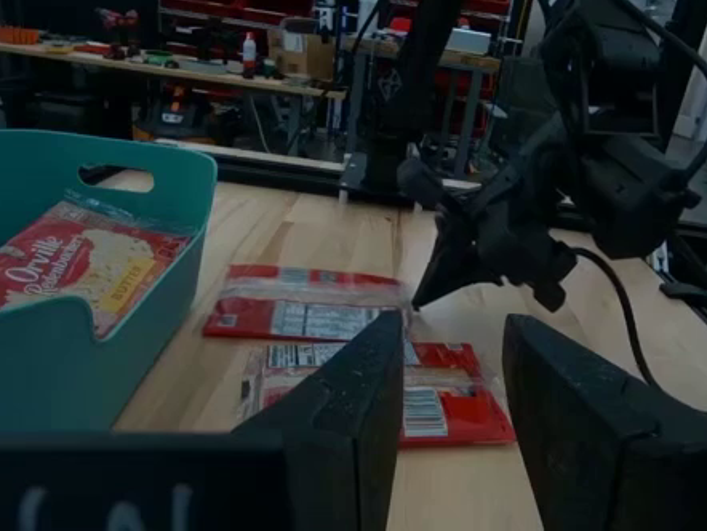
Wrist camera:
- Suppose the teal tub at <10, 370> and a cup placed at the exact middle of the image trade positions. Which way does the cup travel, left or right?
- left
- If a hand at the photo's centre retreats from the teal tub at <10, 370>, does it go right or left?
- right
